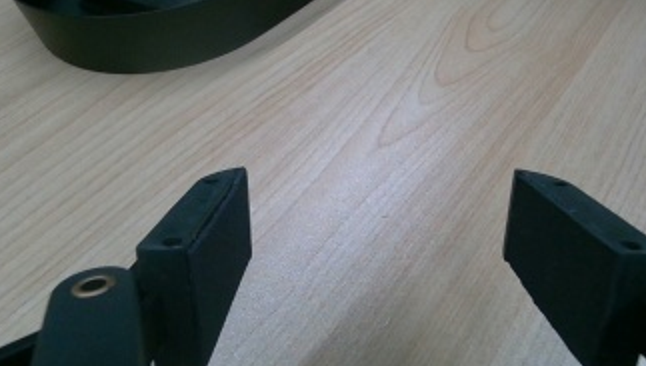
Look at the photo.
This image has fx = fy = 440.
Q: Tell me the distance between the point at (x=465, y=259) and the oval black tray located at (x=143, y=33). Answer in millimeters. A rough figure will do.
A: 165 millimetres
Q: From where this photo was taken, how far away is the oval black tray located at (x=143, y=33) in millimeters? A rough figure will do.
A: 194 millimetres
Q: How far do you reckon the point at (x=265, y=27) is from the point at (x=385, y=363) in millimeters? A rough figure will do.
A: 171 millimetres
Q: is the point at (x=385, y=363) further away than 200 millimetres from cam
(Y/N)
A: N
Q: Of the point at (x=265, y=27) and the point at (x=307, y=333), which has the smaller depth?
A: the point at (x=307, y=333)
